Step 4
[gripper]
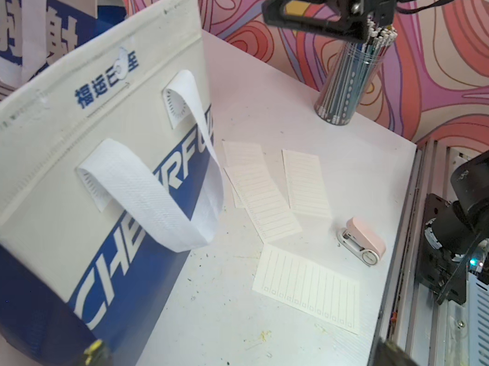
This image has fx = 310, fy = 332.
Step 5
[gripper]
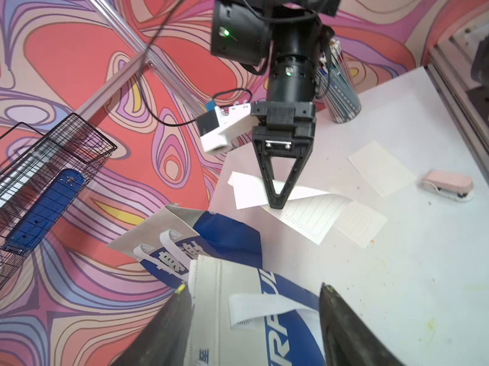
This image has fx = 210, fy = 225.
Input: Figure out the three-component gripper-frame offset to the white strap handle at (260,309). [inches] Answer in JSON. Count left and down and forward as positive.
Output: {"left_in": -0.3, "down_in": 5.0, "forward_in": 3.0}
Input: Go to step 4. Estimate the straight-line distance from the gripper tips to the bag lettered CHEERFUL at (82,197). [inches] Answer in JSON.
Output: {"result_in": 4.6}
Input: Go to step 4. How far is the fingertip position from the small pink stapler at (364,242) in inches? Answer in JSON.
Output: {"result_in": 15.2}
